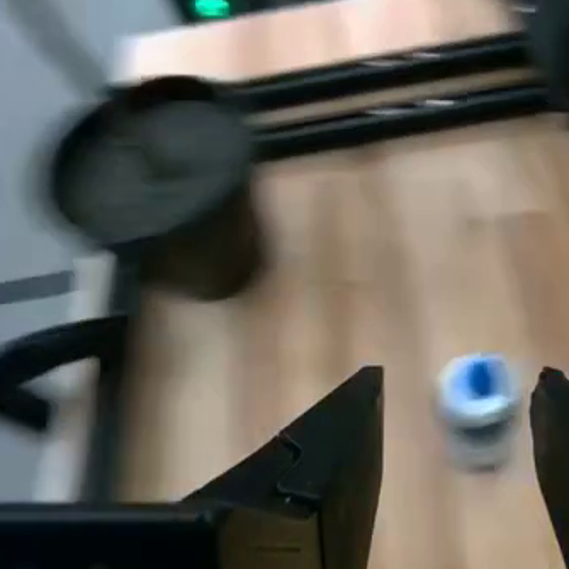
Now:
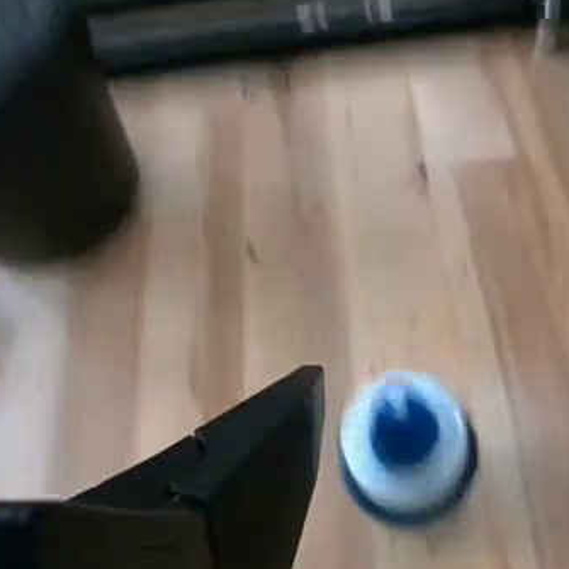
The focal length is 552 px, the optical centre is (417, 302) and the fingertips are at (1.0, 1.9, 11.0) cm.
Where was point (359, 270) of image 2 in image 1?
[430, 295]
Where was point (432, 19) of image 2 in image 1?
[474, 111]
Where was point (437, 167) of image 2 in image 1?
[482, 221]
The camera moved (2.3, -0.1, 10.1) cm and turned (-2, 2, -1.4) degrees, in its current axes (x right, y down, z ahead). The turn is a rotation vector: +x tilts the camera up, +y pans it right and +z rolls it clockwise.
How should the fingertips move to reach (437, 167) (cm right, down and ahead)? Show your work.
Same point in image 1: (482, 221)
Lens distortion: small
With the camera's turn undone = (482, 221) rotated by (2, -2, 1.4) degrees = (465, 203)
Shift in y = 203 - 167 = 36 px
Pixels from centre = 203 - 302 = -99 px
Depth = (focal length · move down - pixels from centre · move ahead) / shift = (552 · (-0.1) - (-99) · 10.1) / 36 = (-55.2 - (-999.9)) / 36 = 944.7 / 36 = 26.2 cm
Right of the camera = (x - centre x) · depth / focal length = (437 - 417) · 26.2 / 552 = 0.9 cm
Down from the camera = (y - centre y) · depth / focal length = (167 - 302) · 26.2 / 552 = -6.4 cm
Offset = (right, down, depth) - fingertips = (0.9, -6.4, 26.2) - (1.0, 1.9, 11.0) = (-0.1, -8.3, 15.2) cm
Between the fingers? no
